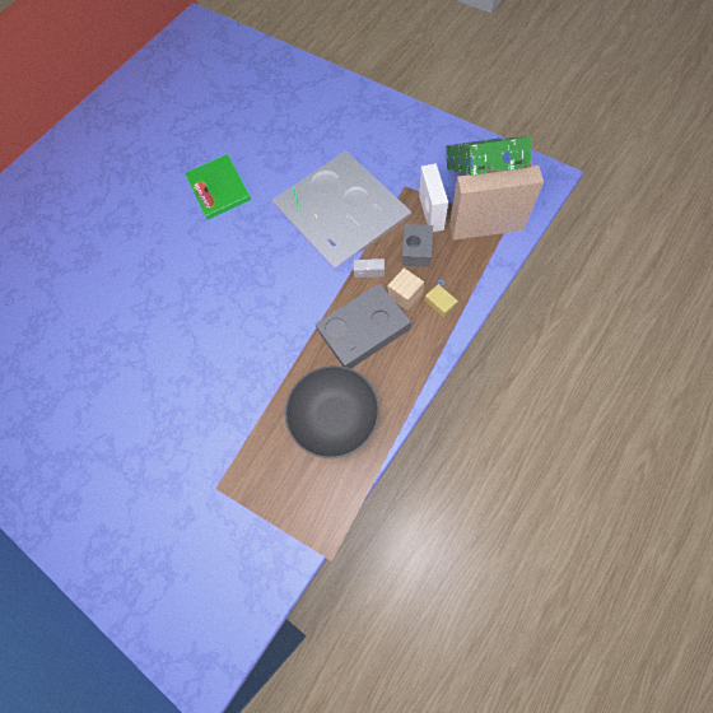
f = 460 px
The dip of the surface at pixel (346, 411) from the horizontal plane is 0°.
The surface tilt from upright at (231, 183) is 90°.
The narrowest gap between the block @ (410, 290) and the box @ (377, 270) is 3.1 cm.
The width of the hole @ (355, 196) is 4.6 cm.
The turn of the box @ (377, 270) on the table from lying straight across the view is 0°.
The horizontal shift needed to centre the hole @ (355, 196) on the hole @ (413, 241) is 15.6 cm.
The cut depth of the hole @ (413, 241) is 2.7 cm.
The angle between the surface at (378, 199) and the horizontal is 2°.
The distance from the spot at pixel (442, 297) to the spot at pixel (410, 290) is 5.8 cm.
